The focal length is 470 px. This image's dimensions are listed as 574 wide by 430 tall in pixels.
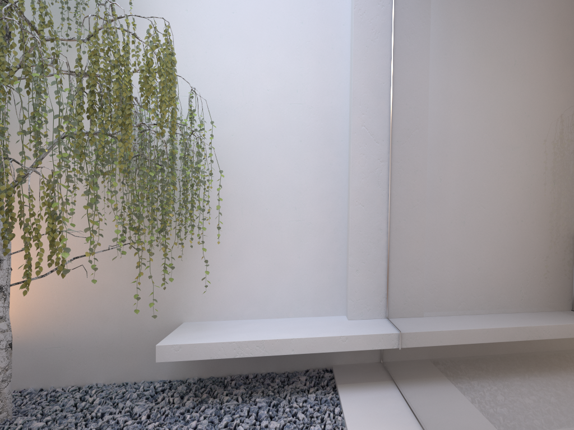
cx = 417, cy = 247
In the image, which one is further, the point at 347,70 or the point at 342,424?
the point at 347,70

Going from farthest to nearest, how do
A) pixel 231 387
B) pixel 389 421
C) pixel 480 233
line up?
pixel 231 387 → pixel 389 421 → pixel 480 233

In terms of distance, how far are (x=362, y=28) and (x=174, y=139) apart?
4.98 ft

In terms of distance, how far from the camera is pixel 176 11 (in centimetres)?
331

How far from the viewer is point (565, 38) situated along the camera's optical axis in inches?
47.1

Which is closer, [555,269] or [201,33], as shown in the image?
[555,269]

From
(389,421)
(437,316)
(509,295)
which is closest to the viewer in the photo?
(509,295)

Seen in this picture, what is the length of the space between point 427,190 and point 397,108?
1080 mm

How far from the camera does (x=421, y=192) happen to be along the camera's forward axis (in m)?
2.60

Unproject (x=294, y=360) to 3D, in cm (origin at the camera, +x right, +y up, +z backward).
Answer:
(-94, -88, -361)

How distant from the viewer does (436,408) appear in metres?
2.26

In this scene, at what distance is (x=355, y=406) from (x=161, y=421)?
1098 mm

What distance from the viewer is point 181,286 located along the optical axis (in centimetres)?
339

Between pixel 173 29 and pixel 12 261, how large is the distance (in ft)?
6.19

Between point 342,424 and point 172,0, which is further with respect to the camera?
point 172,0

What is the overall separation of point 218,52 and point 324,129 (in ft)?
2.98

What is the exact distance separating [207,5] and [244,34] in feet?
1.01

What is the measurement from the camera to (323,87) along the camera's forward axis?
3578 millimetres

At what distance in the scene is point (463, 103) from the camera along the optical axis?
1.95 metres

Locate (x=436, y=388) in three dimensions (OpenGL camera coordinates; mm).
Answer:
(94, -683, -2275)

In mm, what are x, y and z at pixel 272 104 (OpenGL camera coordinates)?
(-1110, 1057, -3493)

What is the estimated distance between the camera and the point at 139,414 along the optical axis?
109 inches

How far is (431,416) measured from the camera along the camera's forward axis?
2.35 metres
